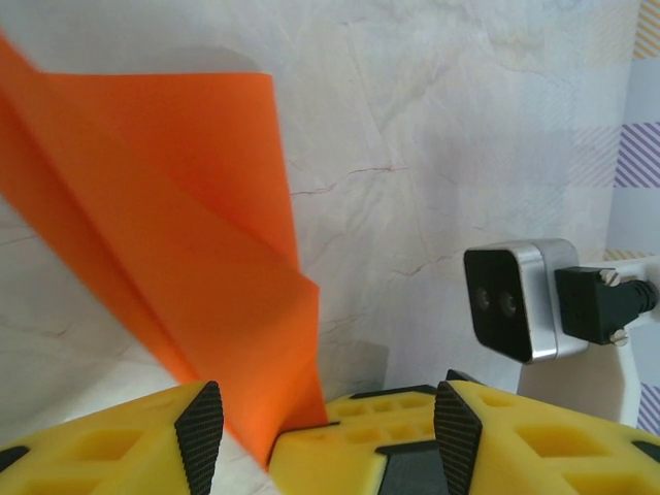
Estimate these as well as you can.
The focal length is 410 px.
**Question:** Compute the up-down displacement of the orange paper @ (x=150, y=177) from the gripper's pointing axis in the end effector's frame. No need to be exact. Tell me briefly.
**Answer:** A correction of 0.04 m up.

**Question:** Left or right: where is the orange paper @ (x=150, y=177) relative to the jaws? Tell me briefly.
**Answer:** Left.

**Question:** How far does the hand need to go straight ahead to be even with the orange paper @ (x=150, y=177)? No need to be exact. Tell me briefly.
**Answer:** About 0.03 m, forward only.

